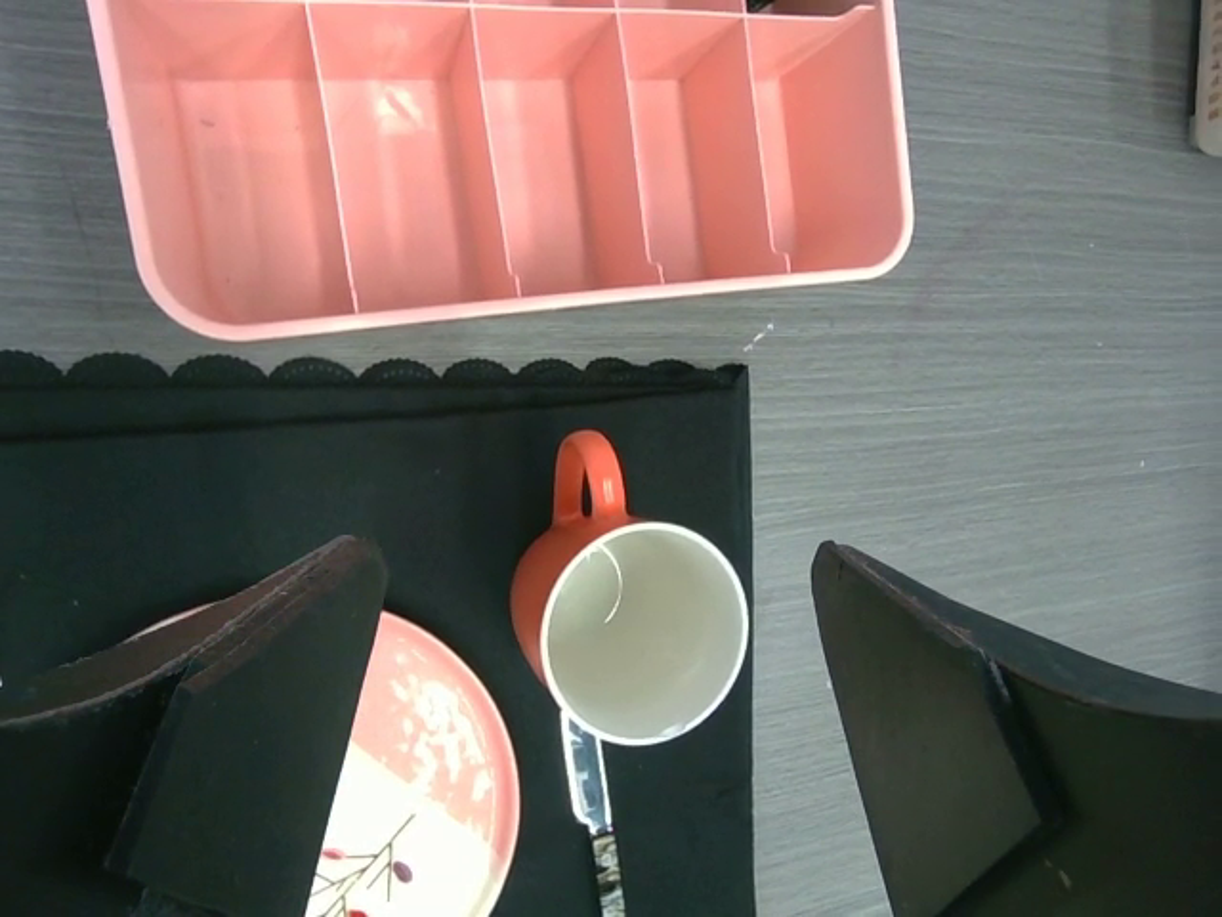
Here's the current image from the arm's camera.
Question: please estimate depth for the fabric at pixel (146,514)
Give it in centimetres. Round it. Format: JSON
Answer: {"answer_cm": 31}

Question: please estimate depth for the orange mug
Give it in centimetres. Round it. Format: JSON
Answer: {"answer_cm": 36}

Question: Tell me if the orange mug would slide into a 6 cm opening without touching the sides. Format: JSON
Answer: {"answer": false}

